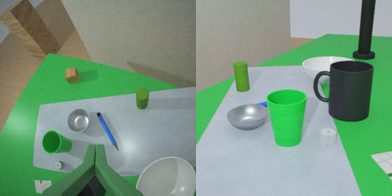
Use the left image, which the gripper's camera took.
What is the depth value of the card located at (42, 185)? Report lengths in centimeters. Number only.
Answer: 38.6
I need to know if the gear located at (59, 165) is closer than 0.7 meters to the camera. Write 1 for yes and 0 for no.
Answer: 1
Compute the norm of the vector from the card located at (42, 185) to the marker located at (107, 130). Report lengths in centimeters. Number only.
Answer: 33.2
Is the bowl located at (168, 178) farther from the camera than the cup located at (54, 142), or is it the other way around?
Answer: cup
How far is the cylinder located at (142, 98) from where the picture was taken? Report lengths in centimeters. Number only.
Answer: 34.0
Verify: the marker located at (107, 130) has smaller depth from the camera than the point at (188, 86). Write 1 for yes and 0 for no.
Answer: 1
